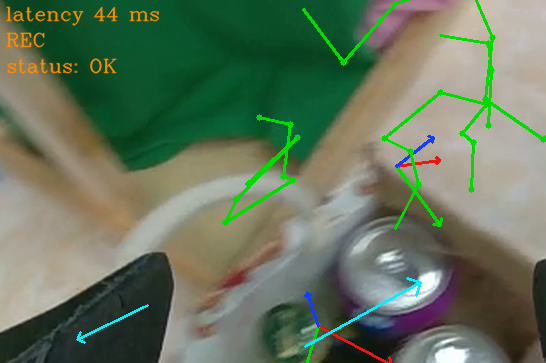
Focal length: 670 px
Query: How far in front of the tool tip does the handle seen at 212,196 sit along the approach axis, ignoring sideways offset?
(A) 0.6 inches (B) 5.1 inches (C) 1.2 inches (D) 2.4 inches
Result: D
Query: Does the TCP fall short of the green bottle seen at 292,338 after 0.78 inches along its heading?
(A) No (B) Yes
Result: B
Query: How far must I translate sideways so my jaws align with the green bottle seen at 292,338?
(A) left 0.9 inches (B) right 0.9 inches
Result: A
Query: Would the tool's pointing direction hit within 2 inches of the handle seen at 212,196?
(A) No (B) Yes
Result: A
